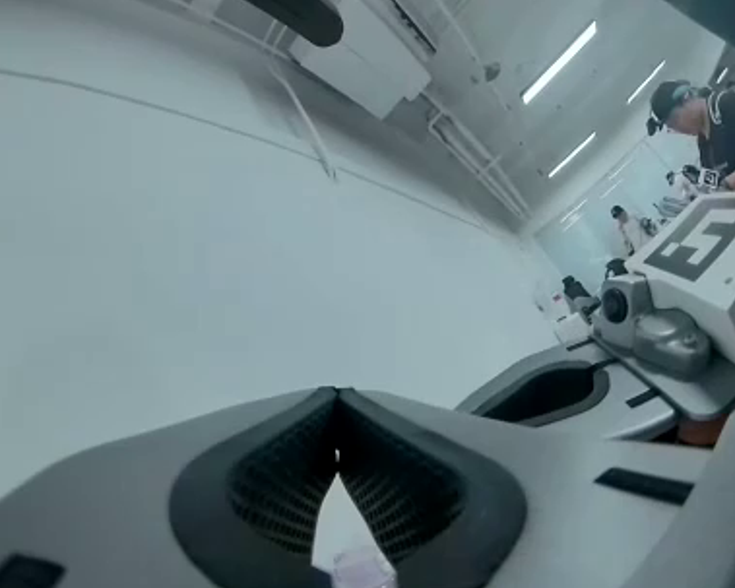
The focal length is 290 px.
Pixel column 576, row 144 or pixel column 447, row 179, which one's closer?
pixel column 447, row 179
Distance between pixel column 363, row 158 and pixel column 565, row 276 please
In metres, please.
6.05m
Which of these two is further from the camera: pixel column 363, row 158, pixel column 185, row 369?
pixel column 363, row 158
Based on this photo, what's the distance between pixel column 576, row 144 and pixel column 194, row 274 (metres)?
7.33m
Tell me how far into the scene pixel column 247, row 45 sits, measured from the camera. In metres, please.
1.25m
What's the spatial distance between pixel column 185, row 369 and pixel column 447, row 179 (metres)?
3.66m
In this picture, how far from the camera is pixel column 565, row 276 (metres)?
5.87m
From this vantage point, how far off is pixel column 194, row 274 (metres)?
0.51m
